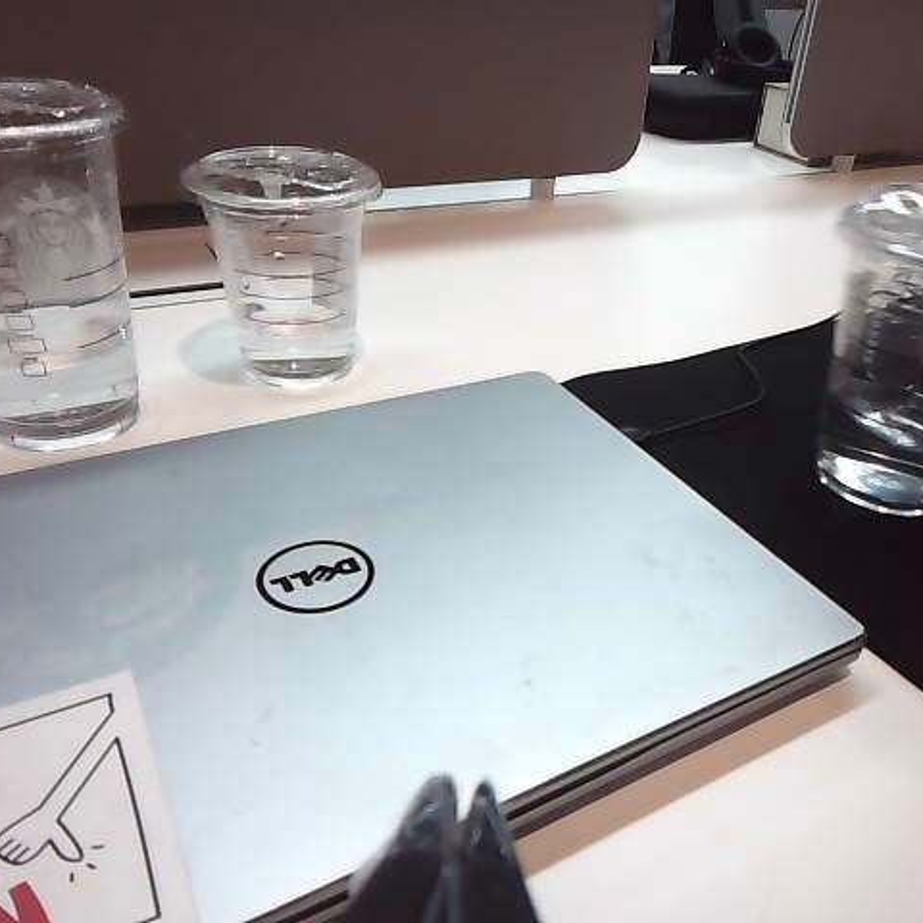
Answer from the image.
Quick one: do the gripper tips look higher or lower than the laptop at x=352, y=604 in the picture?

In the picture, the gripper tips appear lower than the laptop at x=352, y=604.

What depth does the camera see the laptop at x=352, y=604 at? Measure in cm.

The range from the camera to the laptop at x=352, y=604 is 29.9 cm.

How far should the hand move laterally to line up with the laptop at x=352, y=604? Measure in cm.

Seen from the wrist camera, the laptop at x=352, y=604 is offset from the fingertips by 5.9 cm left.

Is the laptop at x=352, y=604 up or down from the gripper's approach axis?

To aim directly at the laptop at x=352, y=604, the end effector must shift, in its own frame, down.

